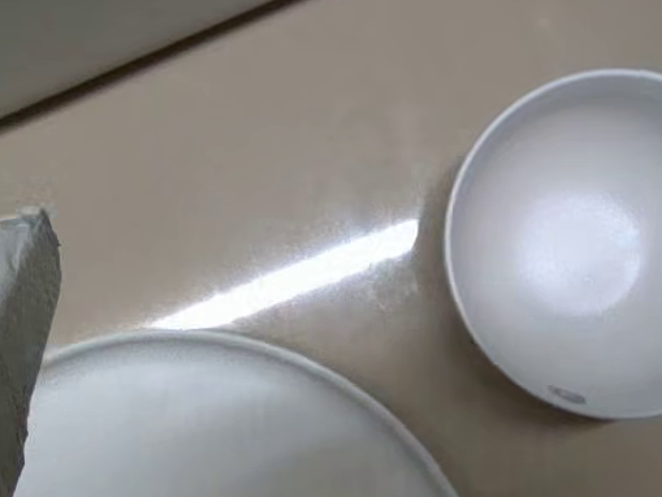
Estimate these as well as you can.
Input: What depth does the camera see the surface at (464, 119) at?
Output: About 383mm.
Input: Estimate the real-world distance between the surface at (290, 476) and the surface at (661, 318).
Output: About 175mm.
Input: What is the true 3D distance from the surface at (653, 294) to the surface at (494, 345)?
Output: About 80mm.
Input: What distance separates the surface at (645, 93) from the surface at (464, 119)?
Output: About 77mm.
